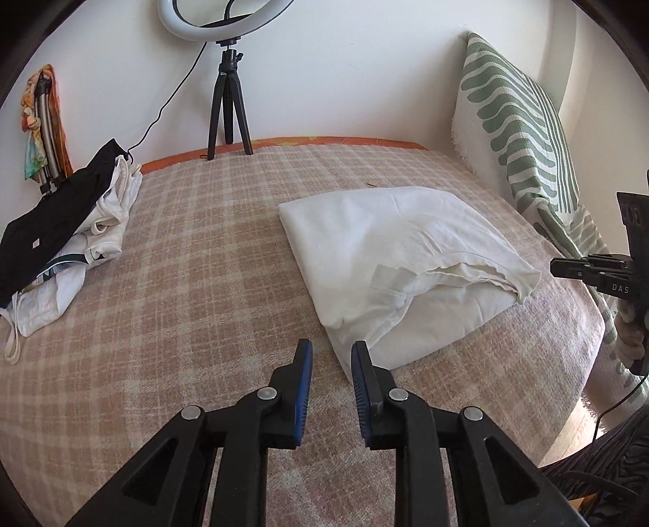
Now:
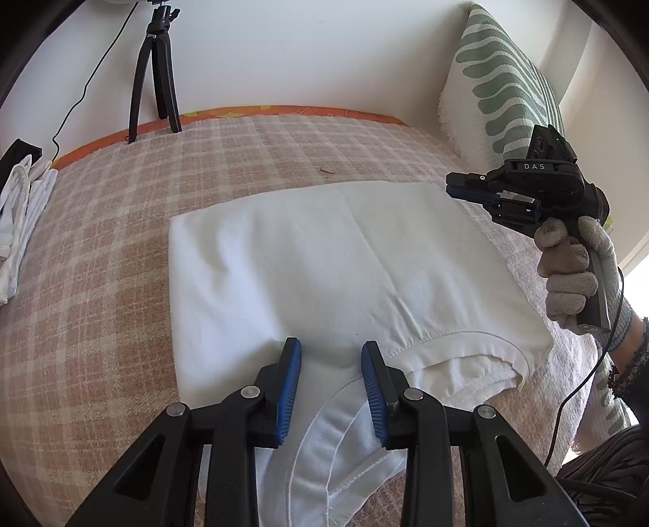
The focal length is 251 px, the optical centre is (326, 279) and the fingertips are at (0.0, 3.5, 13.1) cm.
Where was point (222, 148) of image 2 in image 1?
[292, 168]
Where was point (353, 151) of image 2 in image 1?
[387, 171]
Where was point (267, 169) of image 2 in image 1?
[331, 183]
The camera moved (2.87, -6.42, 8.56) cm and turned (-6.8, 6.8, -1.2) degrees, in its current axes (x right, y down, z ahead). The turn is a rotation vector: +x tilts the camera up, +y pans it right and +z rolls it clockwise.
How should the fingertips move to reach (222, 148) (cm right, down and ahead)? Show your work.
Match in image 1: (292, 168)
Lens distortion: too large to triangulate
Depth by eye ~ 23.3 cm
Right of the camera ~ -11.6 cm
Down from the camera ~ -14.5 cm
Offset = (right, down, depth) - fingertips = (-11.6, -14.5, 23.3) - (0.0, 3.5, 13.1) = (-11.6, -18.0, 10.2) cm
Between the fingers? no
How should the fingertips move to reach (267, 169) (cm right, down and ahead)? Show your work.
Match in image 1: (331, 183)
Lens distortion: too large to triangulate
Depth by eye ~ 22.3 cm
Right of the camera ~ -5.7 cm
Down from the camera ~ -10.7 cm
Offset = (right, down, depth) - fingertips = (-5.7, -10.7, 22.3) - (0.0, 3.5, 13.1) = (-5.7, -14.2, 9.2) cm
Between the fingers? no
